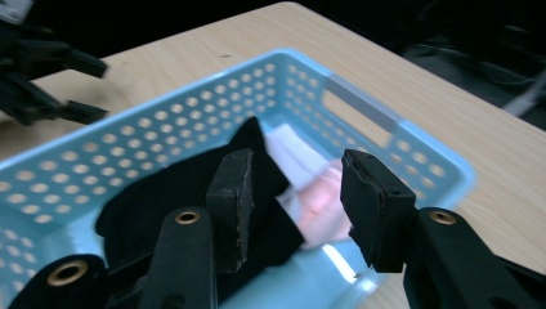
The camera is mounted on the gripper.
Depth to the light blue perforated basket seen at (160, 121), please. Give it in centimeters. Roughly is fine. 25 centimeters
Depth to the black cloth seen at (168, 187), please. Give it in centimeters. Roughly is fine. 25 centimeters
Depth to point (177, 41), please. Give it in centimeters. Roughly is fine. 46 centimeters
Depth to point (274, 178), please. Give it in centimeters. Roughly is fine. 22 centimeters
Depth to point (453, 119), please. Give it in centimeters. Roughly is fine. 35 centimeters
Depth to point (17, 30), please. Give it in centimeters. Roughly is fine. 28 centimeters
